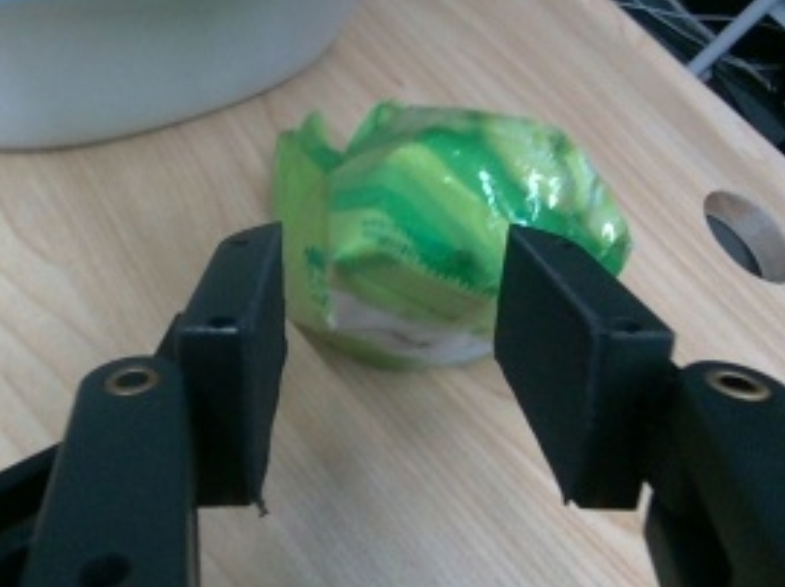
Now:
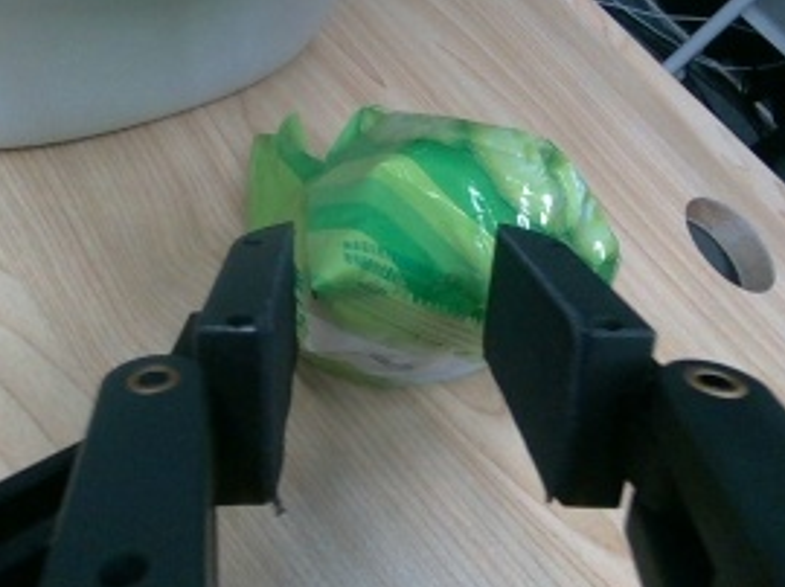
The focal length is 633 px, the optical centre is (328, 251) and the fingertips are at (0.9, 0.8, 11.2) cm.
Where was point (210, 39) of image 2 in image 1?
[236, 42]
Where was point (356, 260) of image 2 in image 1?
[373, 236]
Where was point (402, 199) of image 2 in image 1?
[417, 182]
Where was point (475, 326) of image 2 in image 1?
[487, 303]
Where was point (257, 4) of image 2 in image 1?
[279, 8]
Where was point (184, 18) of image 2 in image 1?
[211, 23]
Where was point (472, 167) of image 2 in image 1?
[483, 153]
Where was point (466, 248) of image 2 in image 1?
[477, 228]
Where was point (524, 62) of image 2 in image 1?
[541, 61]
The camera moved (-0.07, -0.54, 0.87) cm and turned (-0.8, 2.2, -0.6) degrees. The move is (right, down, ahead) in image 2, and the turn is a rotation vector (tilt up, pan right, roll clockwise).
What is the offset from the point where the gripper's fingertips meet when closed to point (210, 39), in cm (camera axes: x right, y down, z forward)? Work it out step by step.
In image 1: (236, 42)
Lens distortion: small
Corrected for the turn = (236, 42) rotated by (0.8, -2.2, 0.6) degrees = (213, 30)
Disparity in y = 30 − 39 = -9 px, too small to triangulate
Estimated depth ≈ 17.2 cm
Right of the camera = (x − centre x) × depth ÷ focal length = (210 − 328) × 17.2 ÷ 633 = -3.2 cm
Down from the camera = (y − centre y) × depth ÷ focal length = (39 − 251) × 17.2 ÷ 633 = -5.8 cm
Offset = (right, down, depth) − fingertips = (-3.2, -5.8, 17.2) − (0.9, 0.8, 11.2) = (-4.1, -6.6, 6.0) cm
Is that point where the fingertips would close? no
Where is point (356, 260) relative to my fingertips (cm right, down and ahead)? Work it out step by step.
In image 1: (373, 236)
Lens distortion: small
Corrected for the turn = (373, 236) rotated by (0.8, -2.2, 0.6) degrees = (349, 228)
Disparity in y = 228 − 260 = -32 px
Pixels from centre = 228 − 251 = -23 px
Depth = (focal length × move down − pixels from centre × move ahead) ÷ disparity = (633 × (-0.54) − (-23) × 0.87) ÷ (-32) = (-341.82 − (-20.01)) ÷ (-32) = -321.81 ÷ (-32) = 10.1 cm
Right of the camera = (x − centre x) × depth ÷ focal length = (356 − 328) × 10.1 ÷ 633 = 0.4 cm
Down from the camera = (y − centre y) × depth ÷ focal length = (260 − 251) × 10.1 ÷ 633 = 0.1 cm
Offset = (right, down, depth) − fingertips = (0.4, 0.1, 10.1) − (0.9, 0.8, 11.2) = (-0.5, -0.7, -1.1) cm
Is that point where the fingertips would close? yes
